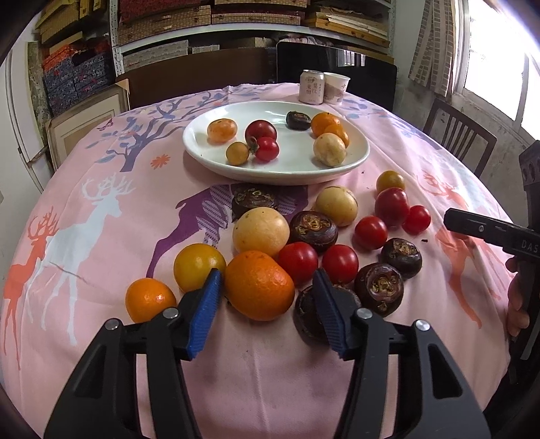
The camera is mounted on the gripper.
**would the orange at (x=259, y=288) travel farther from the camera or closer to it on its way to the paper cup?**
farther

**Picture-wise, does getting the paper cup to the orange at (x=259, y=288) require moving it down or up?**
down

**Does the white oval plate at (x=295, y=165) lie closer to the camera than the paper cup, or farther from it?**
closer

**Check this for me: is the orange at (x=259, y=288) wider than 7 centimeters? (yes/no)**
no

